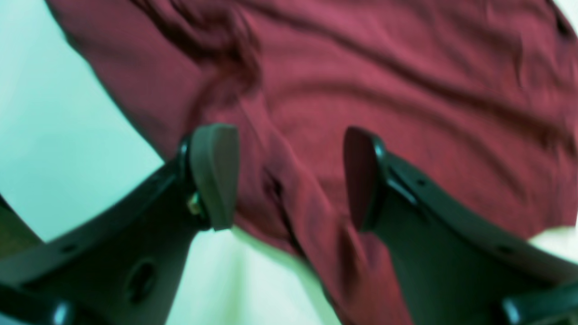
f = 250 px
I'm wondering how far the t-shirt at (407, 90) is from pixel (571, 217).
a: 16.6 cm
b: 34.0 cm
a

I'm wondering how far pixel (278, 308) is from pixel (505, 182).
a: 19.3 cm
b: 11.0 cm
c: 33.6 cm
a

I'm wondering how far pixel (404, 242) is from pixel (192, 190).
a: 3.4 cm
b: 1.7 cm
c: 6.9 cm
d: 0.8 cm
c

